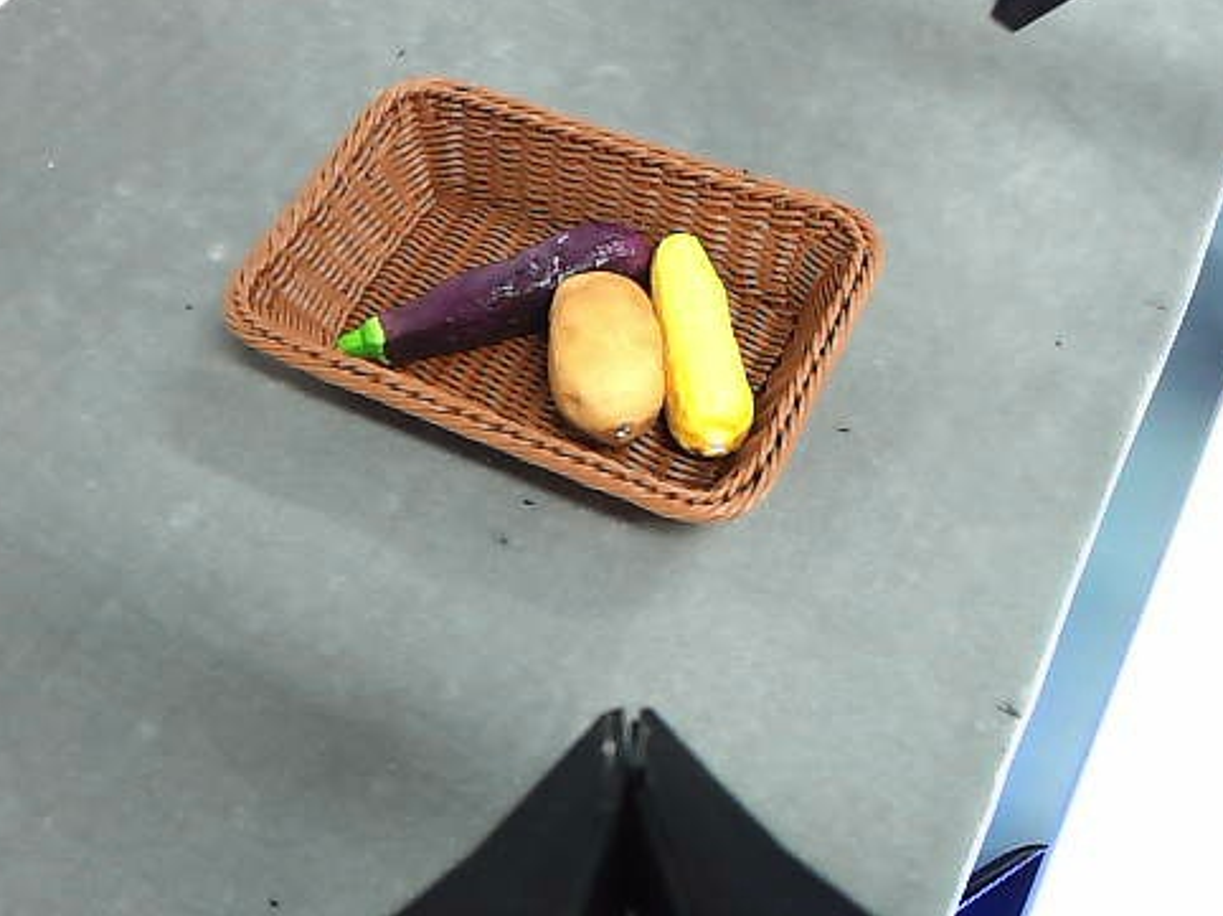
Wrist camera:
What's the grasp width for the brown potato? 0.054 meters.
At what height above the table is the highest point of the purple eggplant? 0.053 meters.
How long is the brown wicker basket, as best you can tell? 0.284 meters.
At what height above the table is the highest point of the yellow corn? 0.053 meters.
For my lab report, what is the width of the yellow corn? 0.034 meters.
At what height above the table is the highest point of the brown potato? 0.065 meters.
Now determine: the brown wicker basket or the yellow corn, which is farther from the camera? The brown wicker basket.
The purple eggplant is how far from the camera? 0.586 meters.
